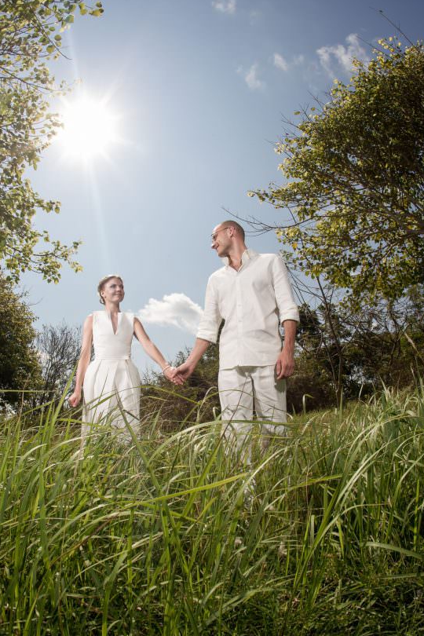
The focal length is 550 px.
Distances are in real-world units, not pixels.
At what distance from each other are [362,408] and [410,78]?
47.6 ft

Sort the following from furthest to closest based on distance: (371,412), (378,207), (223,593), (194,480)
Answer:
(378,207), (371,412), (194,480), (223,593)

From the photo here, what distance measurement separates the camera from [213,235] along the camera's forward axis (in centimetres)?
514

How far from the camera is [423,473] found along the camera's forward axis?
263 cm

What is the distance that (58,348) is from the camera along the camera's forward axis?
2682 centimetres

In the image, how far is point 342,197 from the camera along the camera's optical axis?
17.3 metres

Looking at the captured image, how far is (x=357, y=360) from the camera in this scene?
14094 mm

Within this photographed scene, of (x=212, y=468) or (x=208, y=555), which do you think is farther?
(x=212, y=468)

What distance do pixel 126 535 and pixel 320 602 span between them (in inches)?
28.1

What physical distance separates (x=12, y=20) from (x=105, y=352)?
872cm

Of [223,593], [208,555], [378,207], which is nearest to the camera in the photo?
[223,593]

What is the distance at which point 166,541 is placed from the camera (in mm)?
1554

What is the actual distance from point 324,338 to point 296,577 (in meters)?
10.1

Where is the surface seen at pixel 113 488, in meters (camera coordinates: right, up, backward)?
(-0.39, -0.68, -2.14)

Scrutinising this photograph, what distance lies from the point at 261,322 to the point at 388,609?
297cm

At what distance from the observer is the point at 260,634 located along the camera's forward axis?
1740mm

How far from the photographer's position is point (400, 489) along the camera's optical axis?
252 centimetres

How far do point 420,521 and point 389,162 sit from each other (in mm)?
15969

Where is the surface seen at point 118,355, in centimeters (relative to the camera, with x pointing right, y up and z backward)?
(-122, -49, -706)

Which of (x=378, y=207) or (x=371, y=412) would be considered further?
(x=378, y=207)

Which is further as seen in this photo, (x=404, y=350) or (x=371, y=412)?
(x=404, y=350)

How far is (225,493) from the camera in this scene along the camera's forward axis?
1.89 meters

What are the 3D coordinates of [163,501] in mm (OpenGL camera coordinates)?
(-141, -536, -1580)
